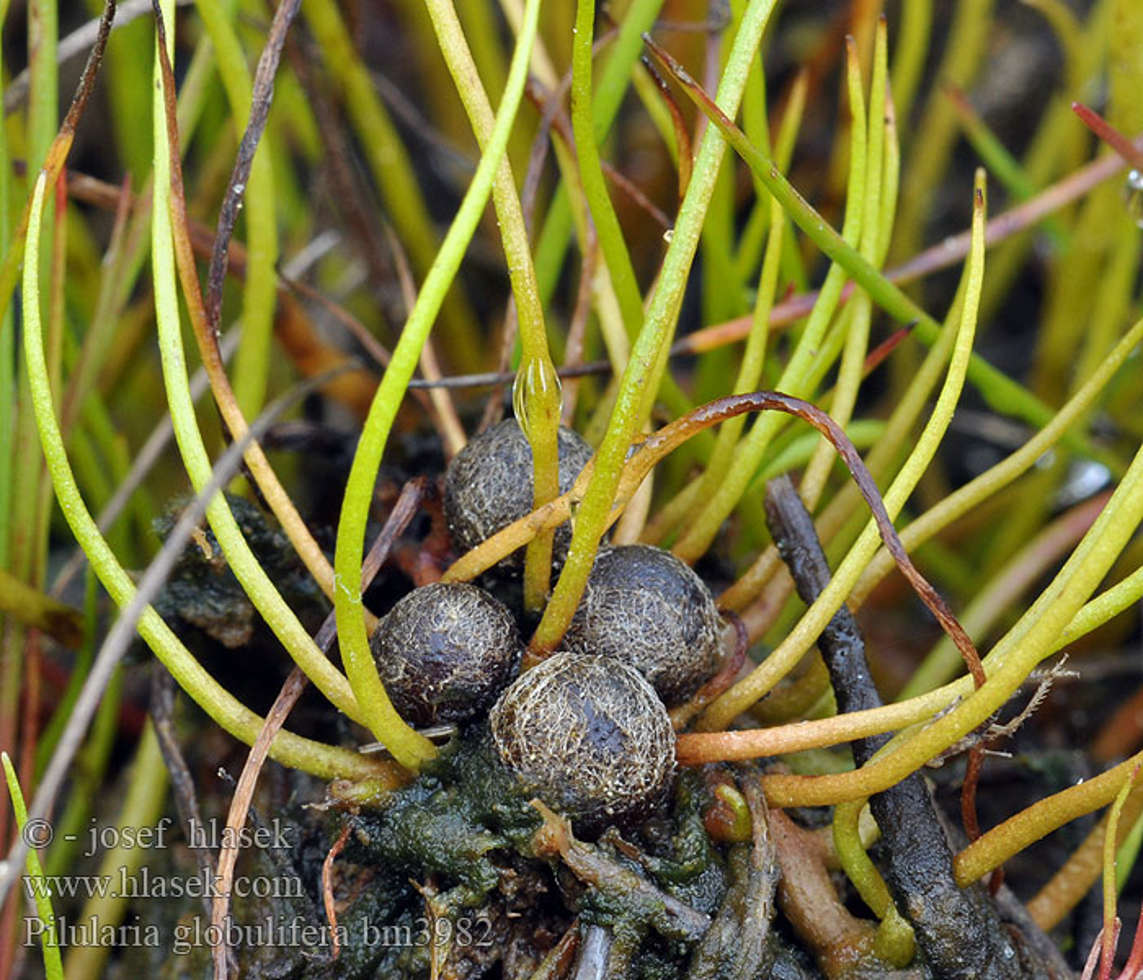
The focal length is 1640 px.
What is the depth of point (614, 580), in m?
0.029
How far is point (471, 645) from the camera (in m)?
0.028
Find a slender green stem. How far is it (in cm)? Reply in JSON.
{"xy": [121, 579], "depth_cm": 2.8}
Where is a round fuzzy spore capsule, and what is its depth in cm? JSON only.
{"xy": [587, 739], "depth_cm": 2.7}
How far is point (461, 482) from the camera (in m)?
0.030
